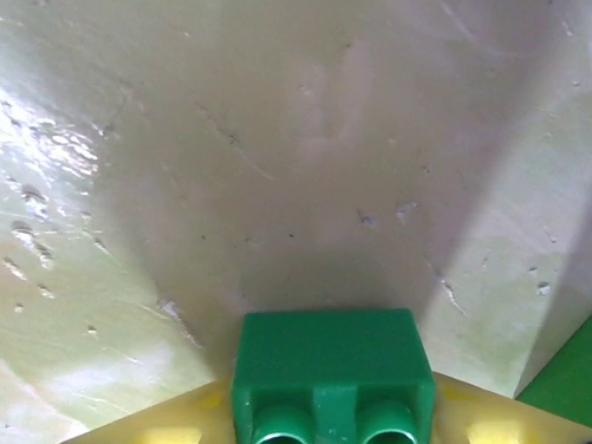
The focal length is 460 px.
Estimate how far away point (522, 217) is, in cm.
8.7
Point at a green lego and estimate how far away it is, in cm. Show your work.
Location: (334, 386)
Edges: (232, 404), (434, 404)
Apparent size = 434 - 232 = 202 px
Real size ≈ 3.2 cm
Depth = focal length · real size / apparent size = 460 · 3.2 / 202 = 7.3 cm
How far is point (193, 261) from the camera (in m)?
0.079
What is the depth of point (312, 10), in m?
0.066
